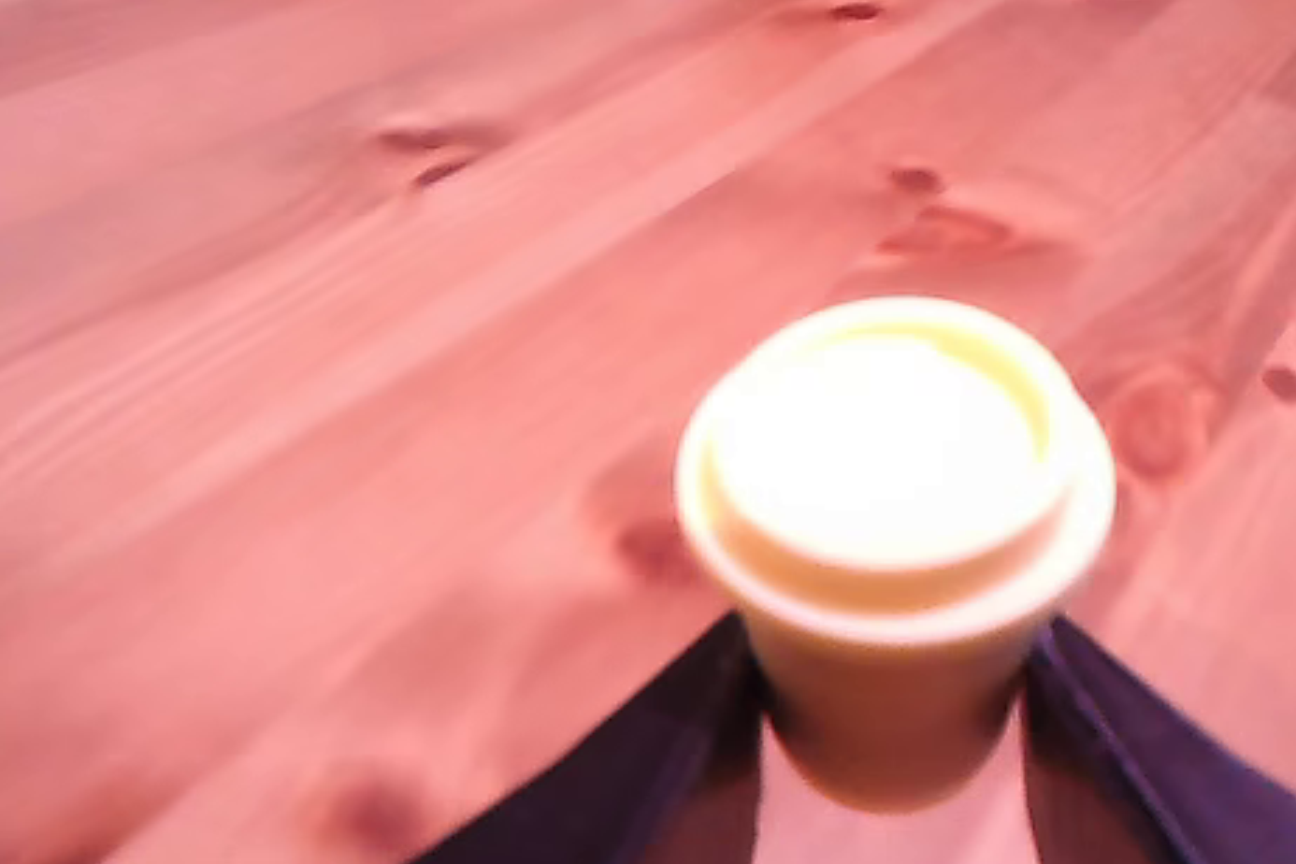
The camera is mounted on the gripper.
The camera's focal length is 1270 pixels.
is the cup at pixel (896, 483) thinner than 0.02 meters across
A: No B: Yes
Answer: A
